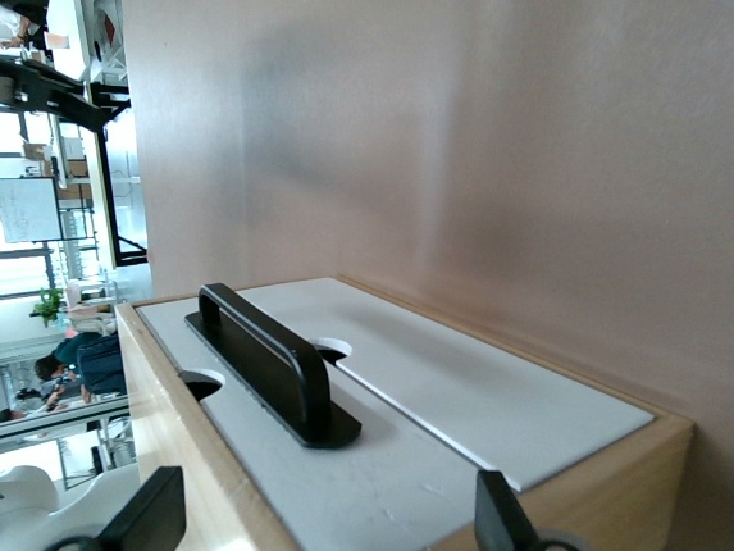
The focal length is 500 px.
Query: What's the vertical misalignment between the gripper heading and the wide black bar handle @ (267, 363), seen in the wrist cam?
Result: up: 0.9 cm
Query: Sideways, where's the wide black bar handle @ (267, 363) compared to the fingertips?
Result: left: 4.5 cm
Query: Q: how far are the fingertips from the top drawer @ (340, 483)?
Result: 2.5 cm
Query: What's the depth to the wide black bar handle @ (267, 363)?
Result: 28.2 cm
